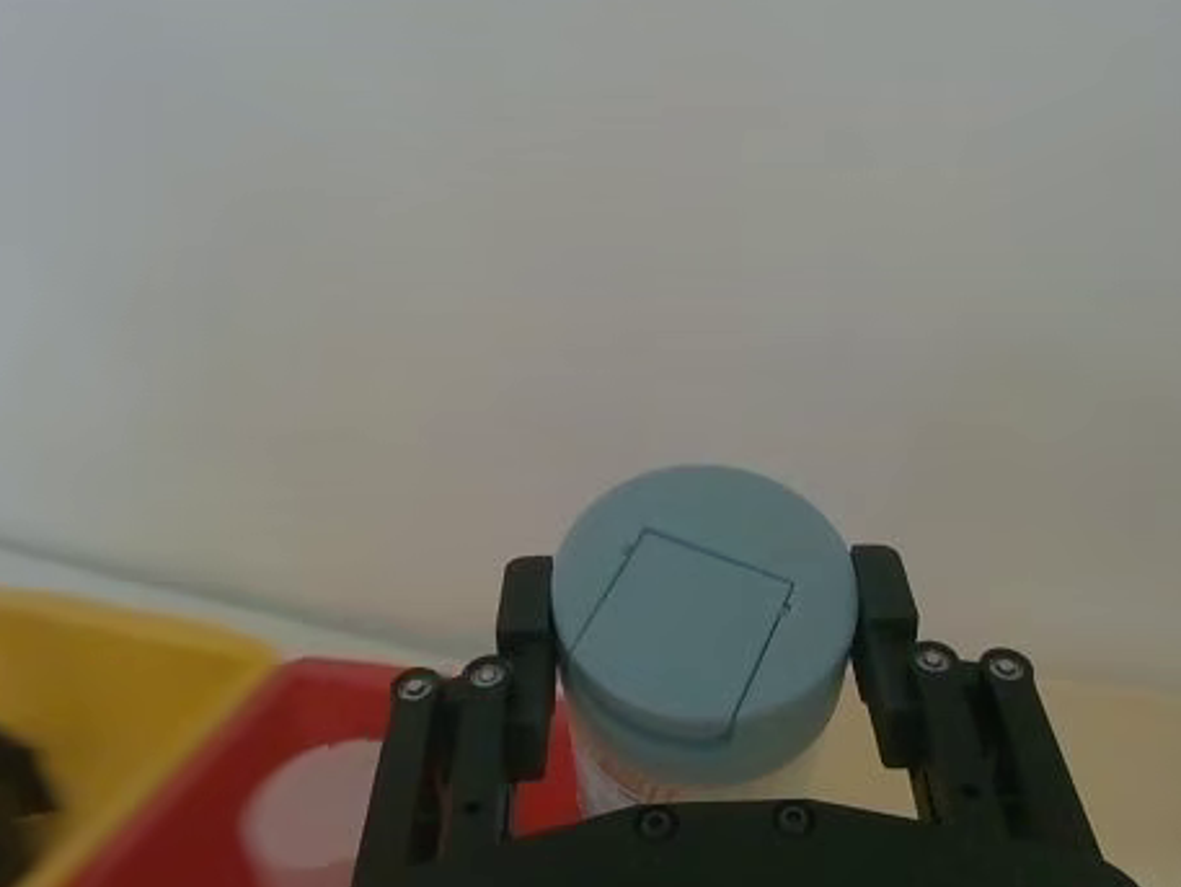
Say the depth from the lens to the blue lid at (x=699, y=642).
I'd estimate 15.2 centimetres.
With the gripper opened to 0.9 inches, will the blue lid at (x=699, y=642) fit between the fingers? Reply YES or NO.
NO.
